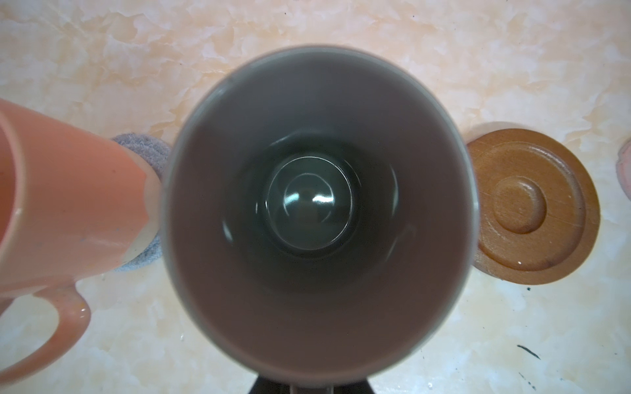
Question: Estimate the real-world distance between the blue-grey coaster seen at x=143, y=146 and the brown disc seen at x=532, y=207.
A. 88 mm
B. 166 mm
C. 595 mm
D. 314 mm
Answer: D

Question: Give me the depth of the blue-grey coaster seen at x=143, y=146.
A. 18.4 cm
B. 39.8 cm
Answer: A

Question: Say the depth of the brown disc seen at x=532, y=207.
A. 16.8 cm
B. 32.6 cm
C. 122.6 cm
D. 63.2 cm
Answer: A

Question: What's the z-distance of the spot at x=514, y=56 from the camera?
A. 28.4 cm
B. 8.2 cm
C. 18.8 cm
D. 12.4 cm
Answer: C

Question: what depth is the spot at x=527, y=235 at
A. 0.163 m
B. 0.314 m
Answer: A

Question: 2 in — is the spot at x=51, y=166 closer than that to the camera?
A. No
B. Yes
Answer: A

